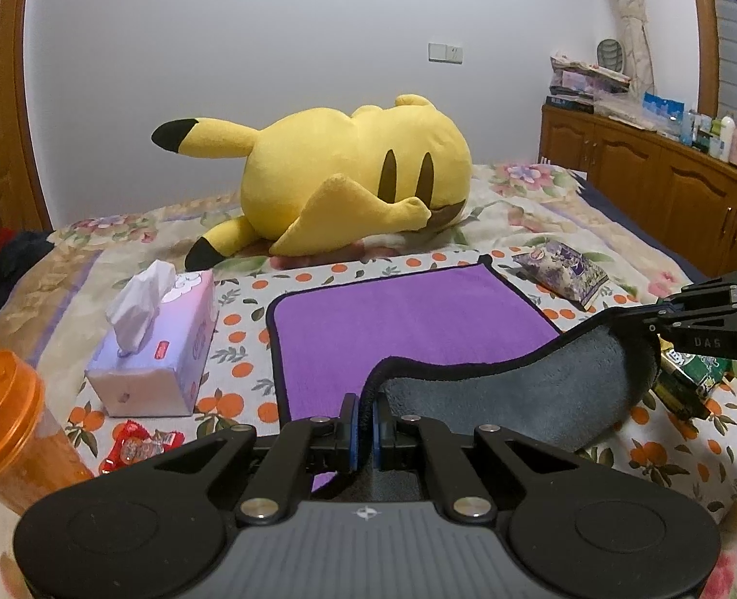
| the spot at x=285, y=171 depth (from camera) | 48.7 cm. |
| 3D dist the spot at x=380, y=160 to the spot at x=294, y=76 | 113.0 cm. |
| closer one (the spot at x=294, y=76, the spot at x=380, y=160) | The spot at x=380, y=160. |
| farther from camera (the spot at x=517, y=100 vs the spot at x=511, y=471) | The spot at x=517, y=100. |
| dist the spot at x=113, y=341 to the spot at x=472, y=59 | 182.9 cm. |
